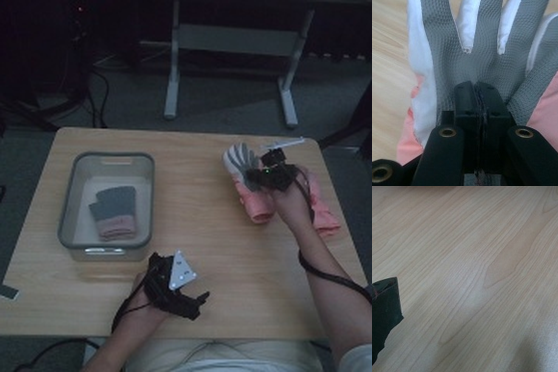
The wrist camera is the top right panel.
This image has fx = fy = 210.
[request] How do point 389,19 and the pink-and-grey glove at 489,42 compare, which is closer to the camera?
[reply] Going with the pink-and-grey glove at 489,42.
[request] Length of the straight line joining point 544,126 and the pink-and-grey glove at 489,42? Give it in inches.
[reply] I get 2.3 inches.
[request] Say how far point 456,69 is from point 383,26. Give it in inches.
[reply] Straight line: 7.1 inches.
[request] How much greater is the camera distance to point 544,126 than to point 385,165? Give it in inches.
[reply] By about 2.6 inches.
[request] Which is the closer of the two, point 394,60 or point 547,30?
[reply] It's point 547,30.
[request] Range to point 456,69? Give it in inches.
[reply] The camera is 4.7 inches from point 456,69.
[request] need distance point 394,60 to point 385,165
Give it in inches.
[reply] Estimated: 7.5 inches.
